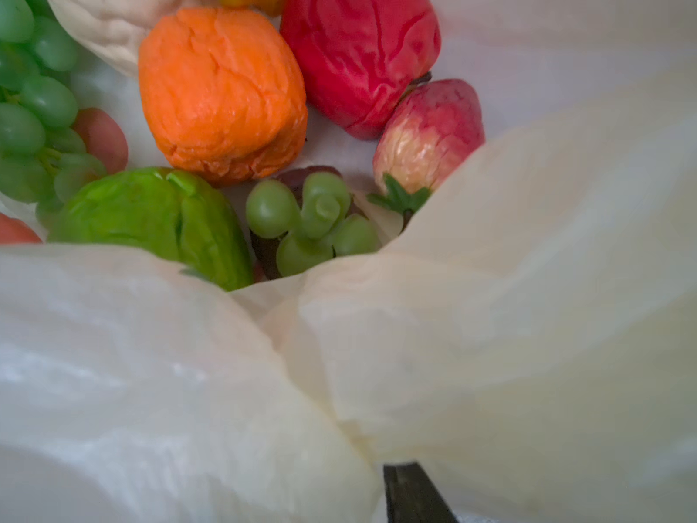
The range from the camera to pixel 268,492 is 3.0 inches.
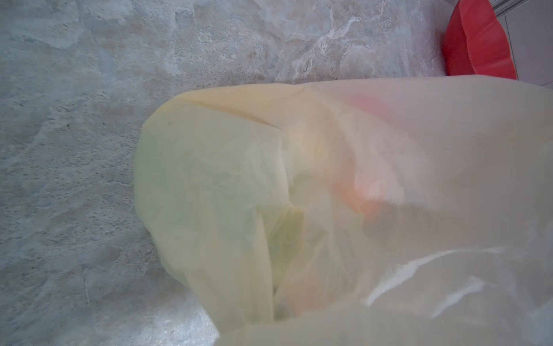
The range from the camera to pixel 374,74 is 11.6 inches.
